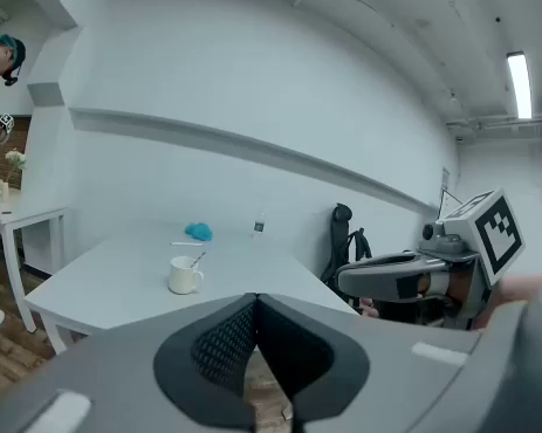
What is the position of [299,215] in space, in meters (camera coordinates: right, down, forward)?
(0.254, -0.005, 1.592)

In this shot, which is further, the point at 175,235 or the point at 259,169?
the point at 259,169

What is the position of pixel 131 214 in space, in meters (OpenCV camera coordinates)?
(-1.053, -0.010, 1.109)

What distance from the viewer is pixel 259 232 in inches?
48.34

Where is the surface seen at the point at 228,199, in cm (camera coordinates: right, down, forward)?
(-32.9, -13.4, 135.0)

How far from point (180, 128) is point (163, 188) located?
1.576 feet

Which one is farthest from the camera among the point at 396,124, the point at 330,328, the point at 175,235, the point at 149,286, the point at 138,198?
the point at 396,124

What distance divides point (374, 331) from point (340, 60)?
2.10 m

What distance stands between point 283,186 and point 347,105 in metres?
0.98

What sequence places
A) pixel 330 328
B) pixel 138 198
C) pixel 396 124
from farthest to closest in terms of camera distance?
pixel 396 124, pixel 138 198, pixel 330 328

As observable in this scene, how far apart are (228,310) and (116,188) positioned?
59.32 inches

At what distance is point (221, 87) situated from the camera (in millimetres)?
1058

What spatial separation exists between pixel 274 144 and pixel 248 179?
33.8 cm

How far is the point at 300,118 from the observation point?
1294 mm

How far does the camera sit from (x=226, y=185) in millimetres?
1325

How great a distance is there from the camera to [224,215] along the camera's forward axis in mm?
1360

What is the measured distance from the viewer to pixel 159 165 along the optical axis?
3.706 feet

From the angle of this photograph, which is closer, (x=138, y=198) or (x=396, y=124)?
(x=138, y=198)

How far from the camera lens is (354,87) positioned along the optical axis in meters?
1.43

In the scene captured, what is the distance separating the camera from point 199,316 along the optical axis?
7.2 centimetres

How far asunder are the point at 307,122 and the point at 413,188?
5.636 feet

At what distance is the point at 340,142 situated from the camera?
1451mm

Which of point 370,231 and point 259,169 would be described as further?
point 370,231
